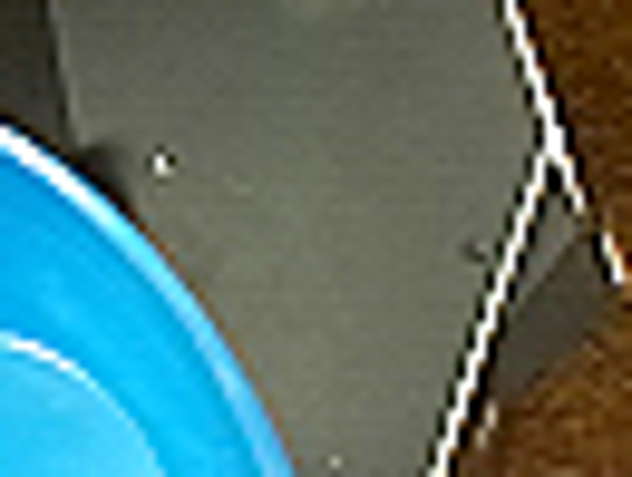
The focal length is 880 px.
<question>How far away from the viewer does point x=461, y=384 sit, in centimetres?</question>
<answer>Maybe 39.5 centimetres.</answer>
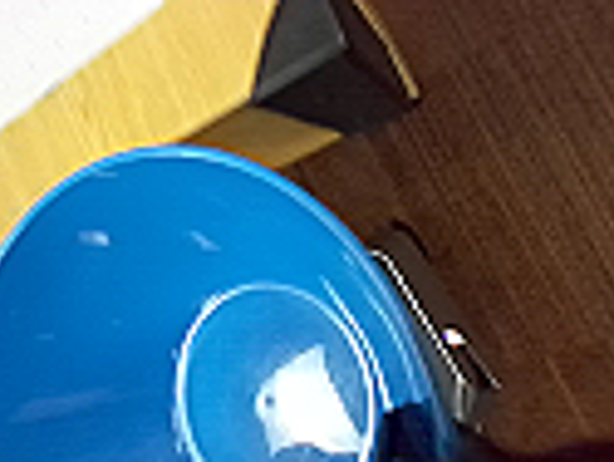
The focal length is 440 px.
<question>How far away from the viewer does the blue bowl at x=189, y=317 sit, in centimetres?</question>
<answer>Maybe 19.4 centimetres.</answer>
